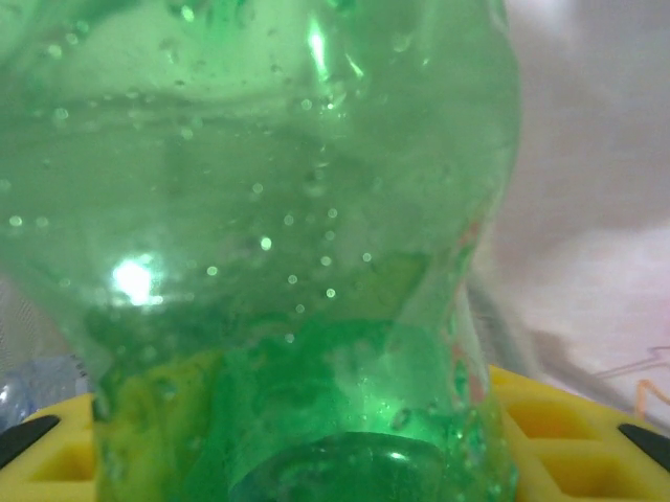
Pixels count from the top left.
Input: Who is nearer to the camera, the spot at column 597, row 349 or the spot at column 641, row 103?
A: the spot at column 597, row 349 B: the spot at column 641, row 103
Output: B
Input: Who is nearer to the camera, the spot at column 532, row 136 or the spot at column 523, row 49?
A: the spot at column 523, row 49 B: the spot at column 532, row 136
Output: A
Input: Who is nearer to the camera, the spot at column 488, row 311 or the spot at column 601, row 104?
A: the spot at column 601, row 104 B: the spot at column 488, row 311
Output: A
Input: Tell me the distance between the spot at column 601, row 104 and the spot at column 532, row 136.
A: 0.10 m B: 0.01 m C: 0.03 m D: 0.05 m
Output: D
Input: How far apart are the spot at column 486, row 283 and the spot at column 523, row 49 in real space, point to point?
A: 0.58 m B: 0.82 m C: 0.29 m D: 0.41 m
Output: C
